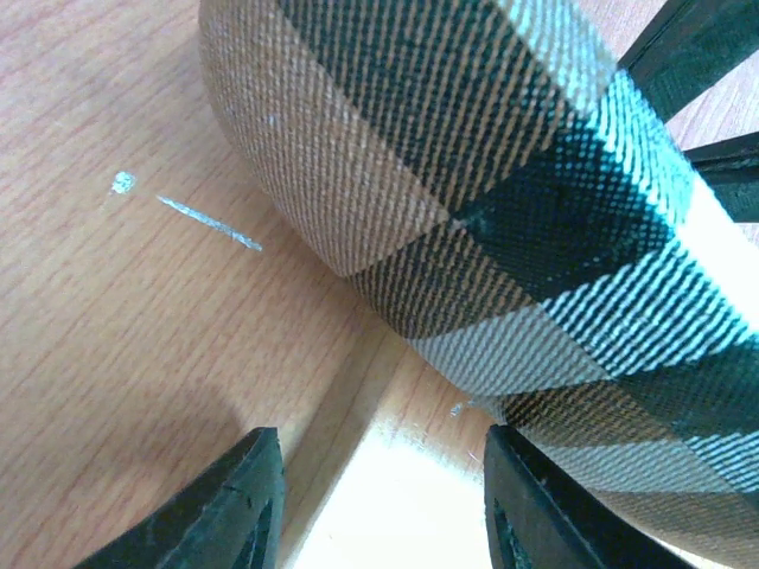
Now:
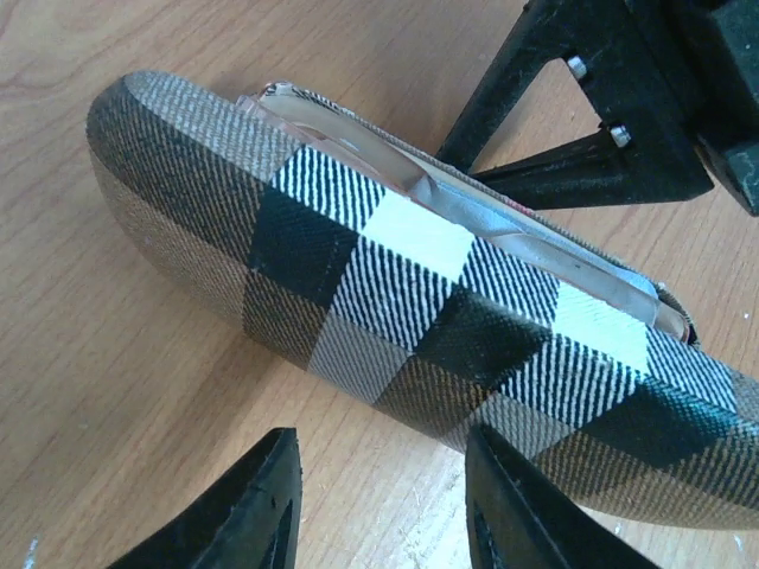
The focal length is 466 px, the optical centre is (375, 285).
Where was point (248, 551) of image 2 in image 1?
on the gripper
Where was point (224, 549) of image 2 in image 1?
on the gripper
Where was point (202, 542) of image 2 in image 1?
on the gripper
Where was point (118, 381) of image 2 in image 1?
[36, 401]
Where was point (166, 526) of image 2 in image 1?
on the gripper
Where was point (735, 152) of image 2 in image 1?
out of view
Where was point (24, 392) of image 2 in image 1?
out of view
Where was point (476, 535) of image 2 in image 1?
on the gripper
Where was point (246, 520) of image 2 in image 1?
on the gripper
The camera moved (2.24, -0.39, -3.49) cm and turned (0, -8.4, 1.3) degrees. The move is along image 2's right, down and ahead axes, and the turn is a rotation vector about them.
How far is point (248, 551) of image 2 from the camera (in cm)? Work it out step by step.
Same point in image 1: it moves with the camera, so can't triangulate
Depth by eye ≈ 6.5 cm
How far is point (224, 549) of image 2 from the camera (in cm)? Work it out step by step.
Same point in image 1: it moves with the camera, so can't triangulate
Depth by eye ≈ 5.6 cm
